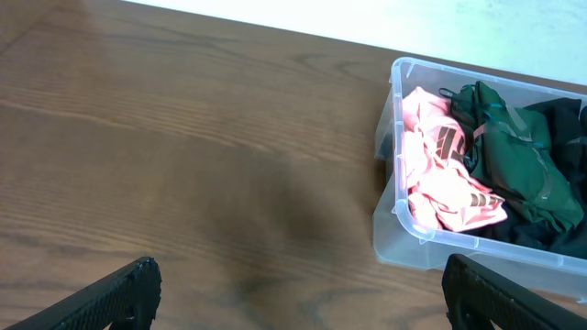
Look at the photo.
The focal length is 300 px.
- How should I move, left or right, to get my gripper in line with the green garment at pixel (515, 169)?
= right
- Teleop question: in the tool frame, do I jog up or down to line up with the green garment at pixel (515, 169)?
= down
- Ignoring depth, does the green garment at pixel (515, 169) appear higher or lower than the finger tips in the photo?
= higher
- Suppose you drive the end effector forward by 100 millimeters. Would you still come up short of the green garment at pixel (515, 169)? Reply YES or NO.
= YES
